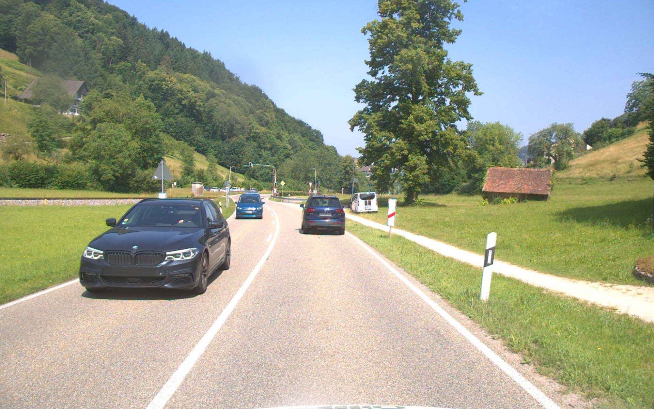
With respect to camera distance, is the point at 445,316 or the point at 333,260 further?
the point at 333,260

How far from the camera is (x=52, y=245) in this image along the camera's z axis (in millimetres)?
20641

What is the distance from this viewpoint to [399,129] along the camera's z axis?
6181cm

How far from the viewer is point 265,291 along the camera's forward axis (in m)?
9.24

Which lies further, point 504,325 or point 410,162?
point 410,162

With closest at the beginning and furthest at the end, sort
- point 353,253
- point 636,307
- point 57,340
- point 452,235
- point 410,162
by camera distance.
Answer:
point 57,340 → point 636,307 → point 353,253 → point 452,235 → point 410,162

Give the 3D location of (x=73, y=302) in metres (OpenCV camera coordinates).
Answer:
(-3.76, 1.40, 7.99)

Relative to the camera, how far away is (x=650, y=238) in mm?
17081

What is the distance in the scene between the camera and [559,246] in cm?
1874

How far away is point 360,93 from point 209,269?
57.5 meters

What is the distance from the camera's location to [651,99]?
2614 centimetres

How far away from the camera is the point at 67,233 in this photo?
88.6ft

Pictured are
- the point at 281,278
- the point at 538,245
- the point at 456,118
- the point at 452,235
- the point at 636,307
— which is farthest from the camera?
the point at 456,118

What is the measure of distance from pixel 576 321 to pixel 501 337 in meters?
1.19

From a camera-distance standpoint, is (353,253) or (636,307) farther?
(353,253)

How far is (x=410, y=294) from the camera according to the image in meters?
9.06

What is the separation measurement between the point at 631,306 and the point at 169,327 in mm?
6709

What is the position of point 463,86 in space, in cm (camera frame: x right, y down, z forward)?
(1487, -1238, 6215)

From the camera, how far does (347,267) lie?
41.6 ft

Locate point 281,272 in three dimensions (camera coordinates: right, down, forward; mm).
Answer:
(-1078, 1429, 11553)

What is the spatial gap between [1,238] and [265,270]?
17.7 meters

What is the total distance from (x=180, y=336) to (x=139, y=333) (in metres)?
0.50

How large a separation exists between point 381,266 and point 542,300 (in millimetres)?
5420
